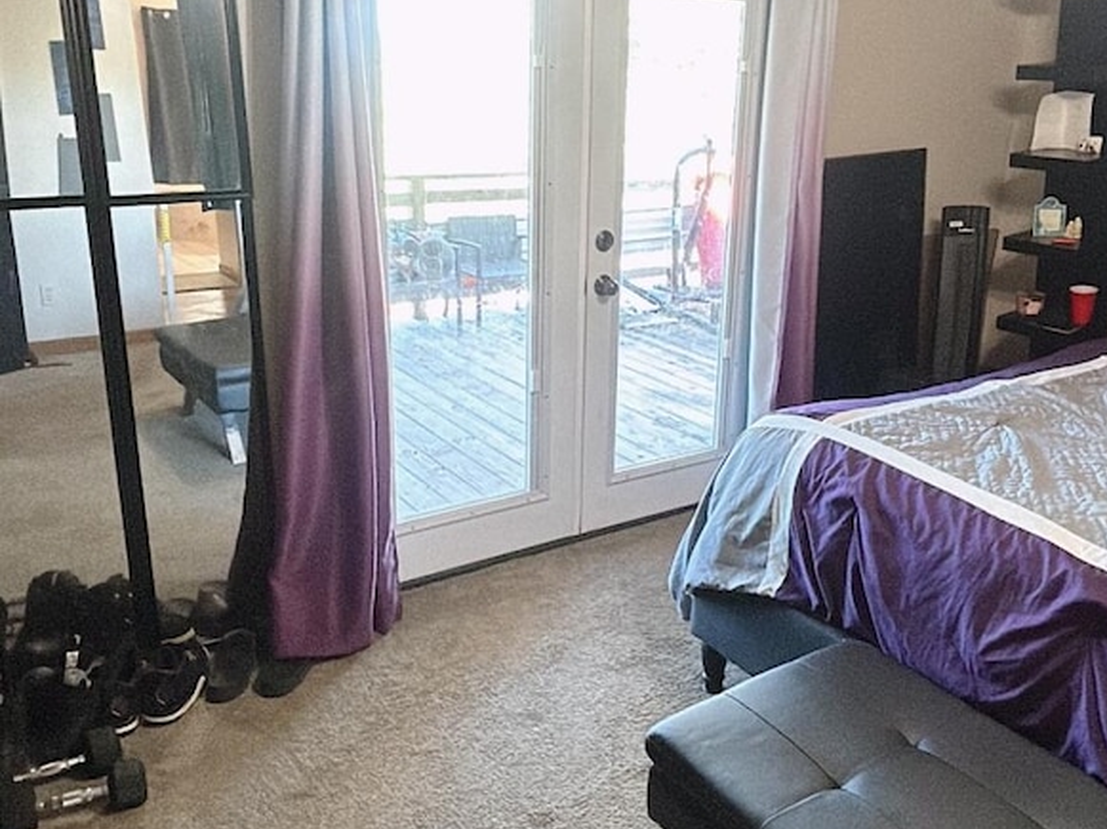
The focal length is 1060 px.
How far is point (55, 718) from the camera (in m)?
2.28
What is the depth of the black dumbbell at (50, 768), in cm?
223.0
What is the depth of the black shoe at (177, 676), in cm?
250.2
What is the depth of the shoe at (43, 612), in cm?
239.8
